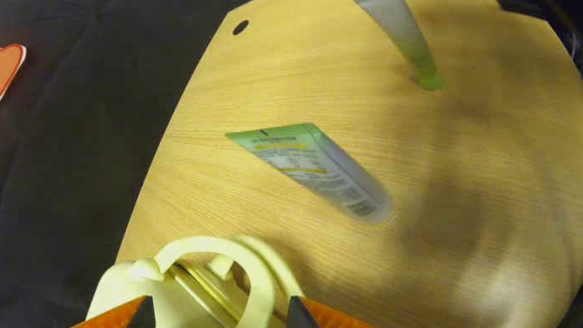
**Between the spot at column 99, row 119 and the spot at column 127, row 281, which is further from where the shot was taken?**
The spot at column 99, row 119

**Can you tell me whether the spot at column 400, row 239 or the spot at column 332, row 76 is closer to the camera?**
The spot at column 400, row 239

**Is the distance from the camera to the spot at column 76, row 93 greater than the distance to the spot at column 135, row 73? Return a boolean.**
False

**Range to the spot at column 20, row 248?**
About 316 mm

**Can you measure the spot at column 135, row 73 to the spot at column 332, row 76?**
About 428 mm

